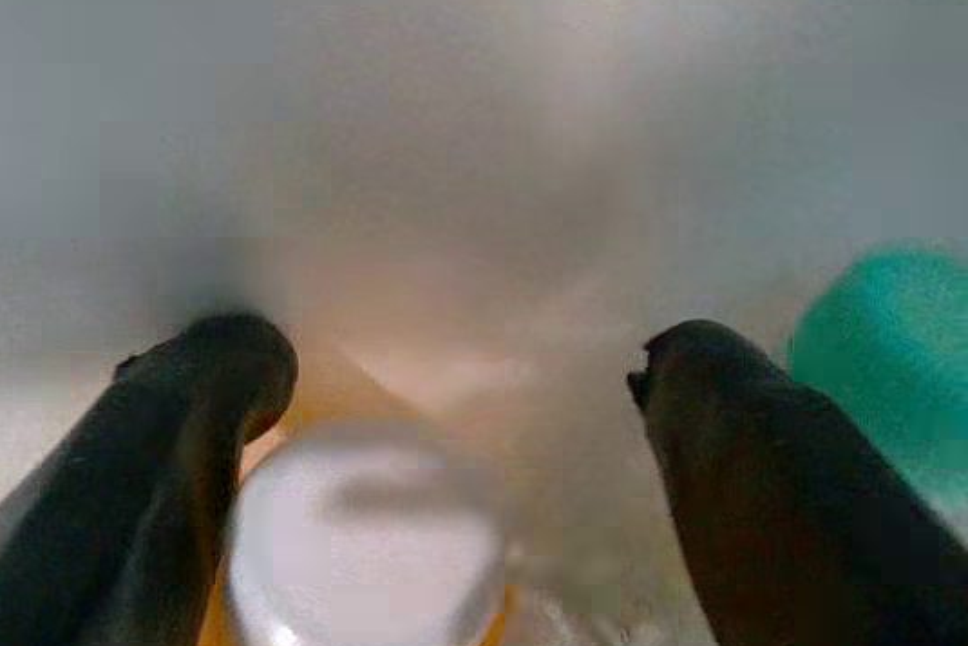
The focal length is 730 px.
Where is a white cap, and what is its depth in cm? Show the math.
Pixel: (366, 551)
Endpoints: (228, 576), (502, 576)
Size in the image = 502 − 228 = 274 px
True size ≈ 3.0 cm
Distance = focal length × true size ÷ size in the image = 730 × 3.0 ÷ 274 = 8.0 cm
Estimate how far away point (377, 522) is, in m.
0.078
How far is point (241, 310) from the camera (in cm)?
9.4
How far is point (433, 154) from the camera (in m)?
0.086
